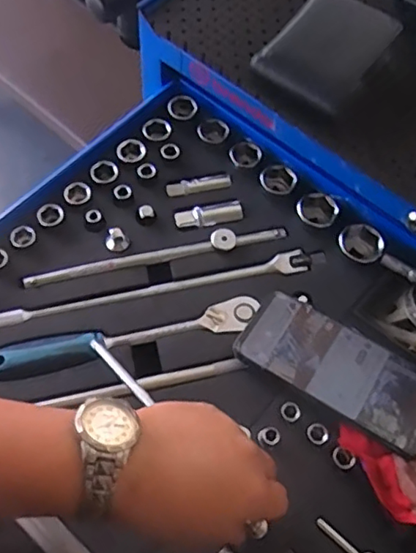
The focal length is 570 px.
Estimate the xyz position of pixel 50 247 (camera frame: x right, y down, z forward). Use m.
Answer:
(-0.145, -0.027, 0.521)

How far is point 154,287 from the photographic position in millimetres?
517

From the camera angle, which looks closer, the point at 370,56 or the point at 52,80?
the point at 370,56

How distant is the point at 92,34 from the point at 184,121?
3.178 feet

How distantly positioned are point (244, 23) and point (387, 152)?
192 mm

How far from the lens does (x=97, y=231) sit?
53.4 cm

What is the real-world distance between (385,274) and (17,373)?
0.333m

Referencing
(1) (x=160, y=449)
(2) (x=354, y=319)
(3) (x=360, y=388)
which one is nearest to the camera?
(1) (x=160, y=449)

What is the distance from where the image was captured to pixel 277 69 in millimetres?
495

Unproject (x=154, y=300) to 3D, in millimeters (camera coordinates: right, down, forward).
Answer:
(-48, 21, 511)

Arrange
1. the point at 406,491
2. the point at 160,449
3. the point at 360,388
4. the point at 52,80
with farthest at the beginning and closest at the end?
the point at 52,80
the point at 360,388
the point at 406,491
the point at 160,449

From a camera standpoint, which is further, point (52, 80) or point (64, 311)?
point (52, 80)

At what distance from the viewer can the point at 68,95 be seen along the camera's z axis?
1.530 m

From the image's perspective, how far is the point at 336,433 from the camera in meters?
0.450

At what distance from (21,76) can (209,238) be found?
122.4 centimetres

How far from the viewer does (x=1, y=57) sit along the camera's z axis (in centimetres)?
149.7

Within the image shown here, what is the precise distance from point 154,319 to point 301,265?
146 millimetres

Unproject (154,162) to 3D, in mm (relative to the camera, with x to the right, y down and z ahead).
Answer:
(-53, -113, 563)

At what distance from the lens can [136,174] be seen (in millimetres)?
560

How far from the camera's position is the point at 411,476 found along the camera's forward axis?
0.429 meters

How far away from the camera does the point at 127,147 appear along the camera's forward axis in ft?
1.883

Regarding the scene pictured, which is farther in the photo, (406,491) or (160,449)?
(406,491)

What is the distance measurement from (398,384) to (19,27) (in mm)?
1367
